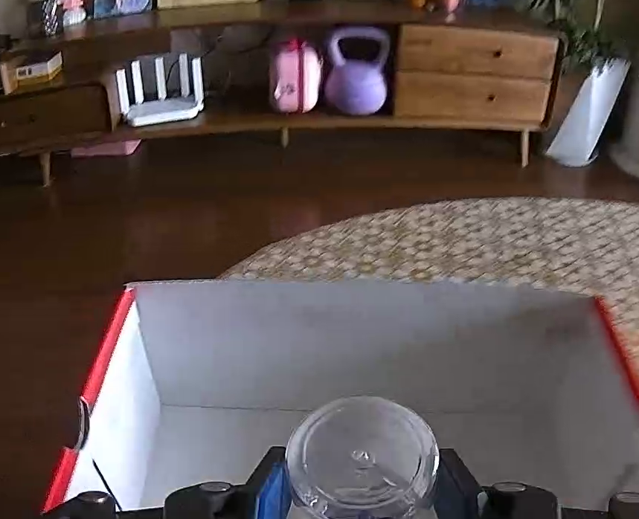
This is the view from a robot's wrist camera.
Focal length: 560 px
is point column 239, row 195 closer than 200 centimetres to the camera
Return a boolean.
true
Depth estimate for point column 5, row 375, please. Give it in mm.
1069 millimetres
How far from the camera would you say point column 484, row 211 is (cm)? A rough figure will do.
58 centimetres
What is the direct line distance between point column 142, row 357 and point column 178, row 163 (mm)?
1519 millimetres
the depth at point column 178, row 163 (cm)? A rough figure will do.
176 centimetres
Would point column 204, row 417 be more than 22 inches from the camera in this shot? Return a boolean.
false
